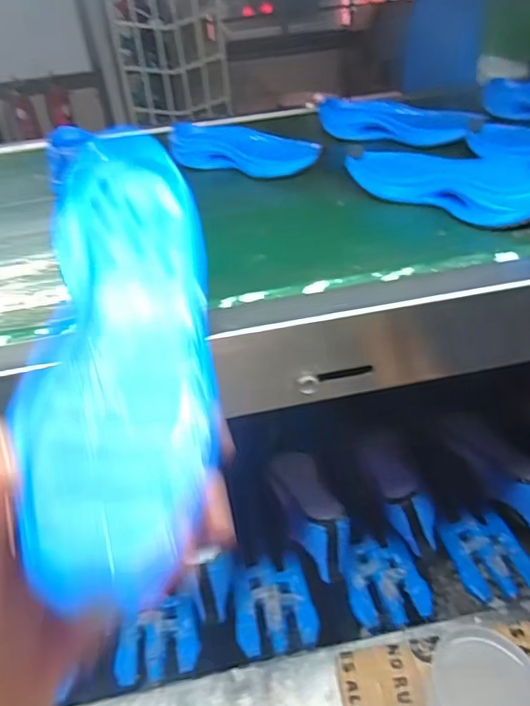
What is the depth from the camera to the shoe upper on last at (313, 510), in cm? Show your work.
Opposite edges: (273, 459), (343, 572)
Physical size parallel to the image plane ≈ 17.6 cm
Apparent size = √((343 - 273)² + (572 - 459)²) = 133 px
Focal length ≈ 530 px
Distance from the camera = focal length × physical size / apparent size = 530 × 17.6 / 133 = 70.1 cm
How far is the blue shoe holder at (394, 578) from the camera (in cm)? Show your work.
Opposite edges: (371, 538), (371, 631)
Physical size parallel to the image plane ≈ 11.5 cm
Apparent size = 631 - 538 = 93 px
Distance from the camera = focal length × physical size / apparent size = 530 × 11.5 / 93 = 65.5 cm
